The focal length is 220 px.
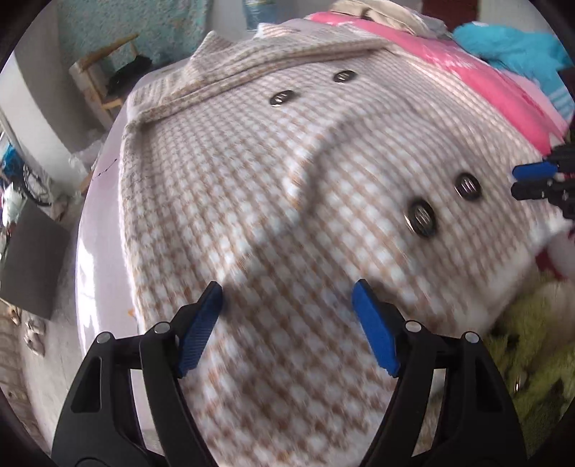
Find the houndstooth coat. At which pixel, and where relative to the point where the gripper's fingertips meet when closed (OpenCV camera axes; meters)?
(273, 172), offset (-0.011, -0.075, 0.021)

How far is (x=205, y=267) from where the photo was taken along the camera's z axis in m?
0.130

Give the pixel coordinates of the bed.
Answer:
[97, 230]

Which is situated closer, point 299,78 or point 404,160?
point 404,160

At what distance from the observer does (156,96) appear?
25.7 cm

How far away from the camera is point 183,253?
0.437 feet

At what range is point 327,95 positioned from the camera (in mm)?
185

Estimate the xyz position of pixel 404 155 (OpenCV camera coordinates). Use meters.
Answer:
(0.087, -0.057, 0.144)

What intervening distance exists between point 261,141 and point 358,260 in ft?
0.402

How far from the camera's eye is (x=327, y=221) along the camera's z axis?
0.442 ft

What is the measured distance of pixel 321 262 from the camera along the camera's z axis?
0.122m

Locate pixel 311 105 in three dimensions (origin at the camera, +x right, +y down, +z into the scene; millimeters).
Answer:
(21, -116, 181)

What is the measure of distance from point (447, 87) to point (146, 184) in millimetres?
397

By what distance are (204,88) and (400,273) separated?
0.296 m

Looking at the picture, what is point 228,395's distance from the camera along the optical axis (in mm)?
89

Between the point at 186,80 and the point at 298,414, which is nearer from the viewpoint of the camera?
the point at 298,414

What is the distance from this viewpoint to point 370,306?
0.291 ft

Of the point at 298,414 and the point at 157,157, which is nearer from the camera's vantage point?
the point at 298,414

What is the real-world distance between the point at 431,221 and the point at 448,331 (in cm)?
6.9
